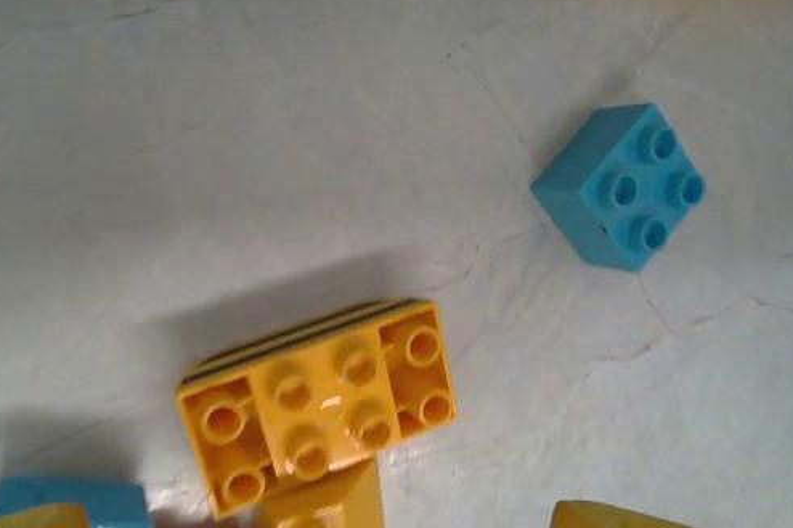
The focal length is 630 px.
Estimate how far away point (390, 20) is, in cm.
15.1
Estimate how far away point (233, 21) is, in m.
0.139
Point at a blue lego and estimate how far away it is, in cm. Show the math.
Position in the image: (623, 183)
Edges: (575, 139), (669, 233)
Size in pixels = √((669 - 575)² + (233 - 139)²) = 133 px
True size ≈ 3.5 cm
Distance = focal length × true size / size in pixels = 630 × 3.5 / 133 = 16.6 cm
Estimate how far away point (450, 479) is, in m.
0.183
